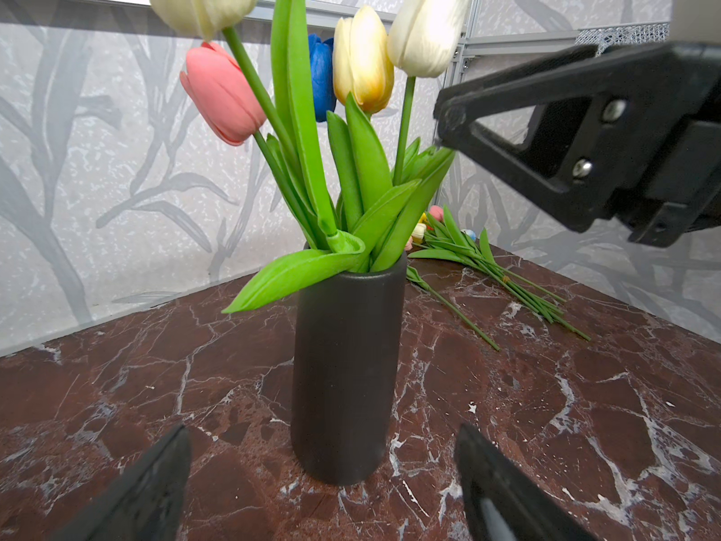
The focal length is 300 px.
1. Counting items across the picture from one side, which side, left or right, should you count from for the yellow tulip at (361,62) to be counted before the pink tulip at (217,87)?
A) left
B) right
B) right
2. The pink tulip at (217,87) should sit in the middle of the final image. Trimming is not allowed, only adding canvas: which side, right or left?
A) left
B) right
A) left
